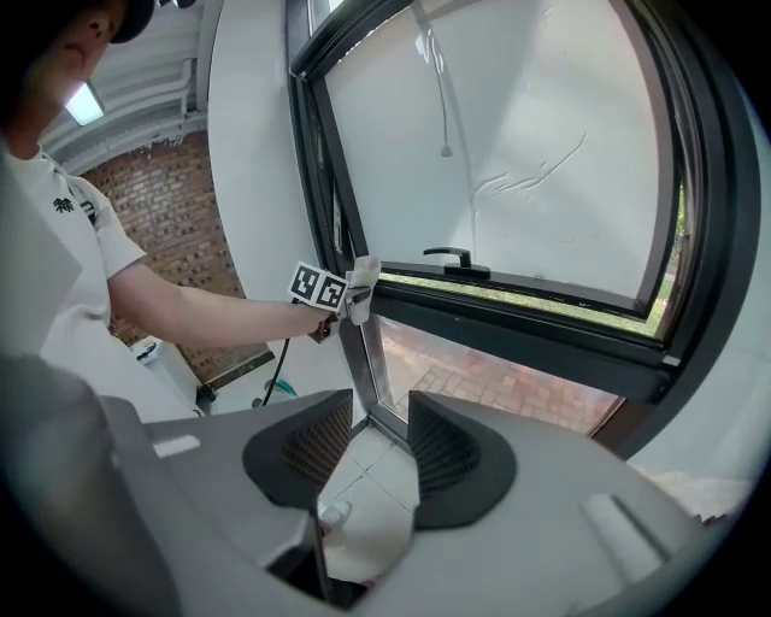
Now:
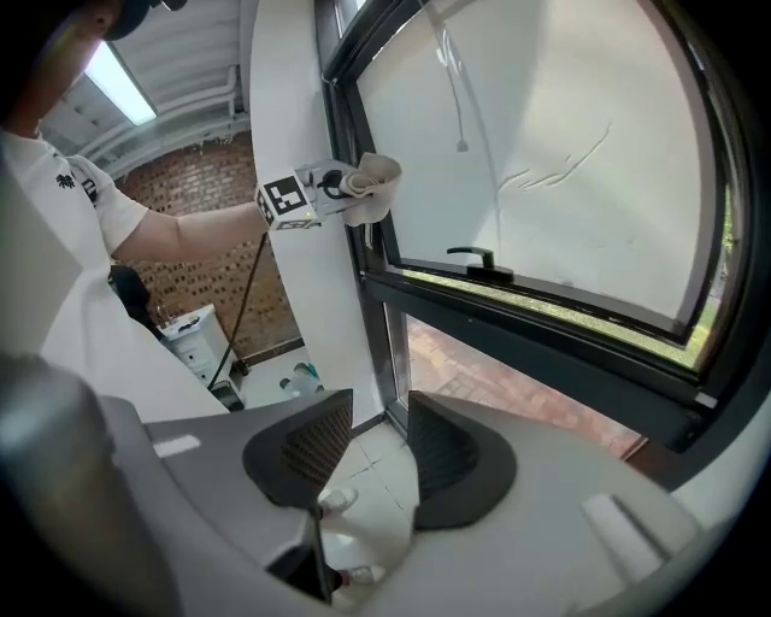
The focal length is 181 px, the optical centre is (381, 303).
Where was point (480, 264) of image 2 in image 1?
[457, 264]
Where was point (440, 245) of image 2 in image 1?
[415, 246]
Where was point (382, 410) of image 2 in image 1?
[365, 415]
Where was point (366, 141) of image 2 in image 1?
[333, 139]
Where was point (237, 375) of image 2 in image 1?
[204, 402]
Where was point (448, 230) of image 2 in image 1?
[422, 232]
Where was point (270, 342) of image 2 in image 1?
[234, 361]
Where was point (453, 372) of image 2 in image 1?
[426, 366]
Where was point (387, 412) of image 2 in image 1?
[370, 417]
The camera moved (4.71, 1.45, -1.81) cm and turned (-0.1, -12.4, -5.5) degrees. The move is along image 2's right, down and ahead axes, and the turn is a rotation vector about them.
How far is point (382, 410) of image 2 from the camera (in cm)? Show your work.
In image 1: (365, 415)
Lens distortion: too large to triangulate
Estimated depth ≈ 98.1 cm
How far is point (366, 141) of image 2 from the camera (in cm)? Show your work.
In image 1: (333, 139)
Lens distortion: too large to triangulate
Estimated depth ≈ 48.1 cm
